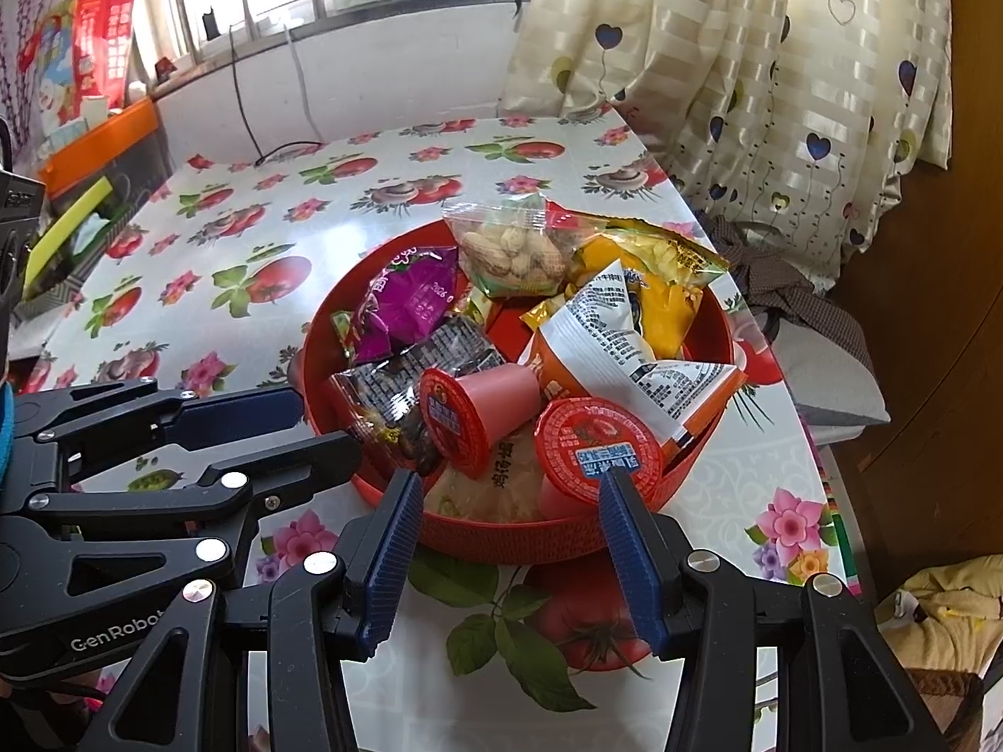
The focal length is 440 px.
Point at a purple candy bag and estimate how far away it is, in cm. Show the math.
Pixel: (409, 297)
Endpoints: (355, 360), (451, 247)
Apparent size = √((451 − 355)² + (360 − 247)²) = 148 px
Real size ≈ 6.4 cm
Depth = focal length × real size ÷ apparent size = 440 × 6.4 ÷ 148 = 19.0 cm
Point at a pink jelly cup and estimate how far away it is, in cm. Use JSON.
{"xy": [472, 412], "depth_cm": 14.3}
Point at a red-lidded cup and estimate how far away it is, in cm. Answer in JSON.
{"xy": [582, 437], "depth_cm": 13.5}
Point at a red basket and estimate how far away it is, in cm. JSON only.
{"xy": [554, 539], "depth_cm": 13.5}
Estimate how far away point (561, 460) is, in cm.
12.8
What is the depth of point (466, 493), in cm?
16.0
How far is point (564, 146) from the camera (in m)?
0.462
